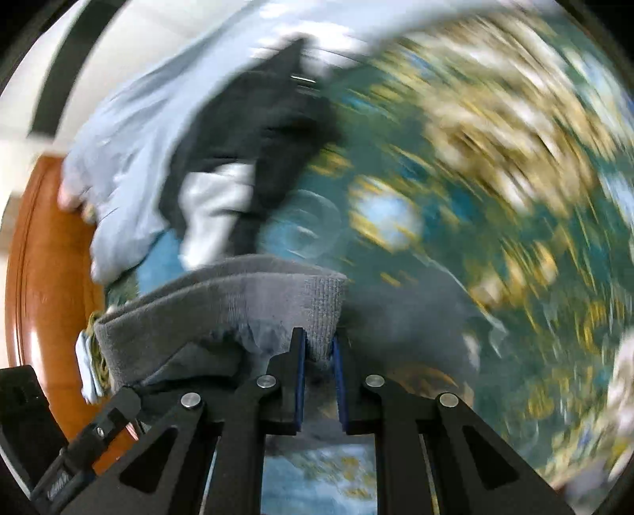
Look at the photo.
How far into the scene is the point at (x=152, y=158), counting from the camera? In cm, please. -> 46.4cm
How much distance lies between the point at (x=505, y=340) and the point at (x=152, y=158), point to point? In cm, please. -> 75.1cm
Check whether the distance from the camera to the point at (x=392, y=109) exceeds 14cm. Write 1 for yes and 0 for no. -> 1
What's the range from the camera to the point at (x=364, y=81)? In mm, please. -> 266mm
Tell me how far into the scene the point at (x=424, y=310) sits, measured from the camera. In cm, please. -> 22.6cm
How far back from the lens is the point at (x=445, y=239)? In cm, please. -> 21.8cm
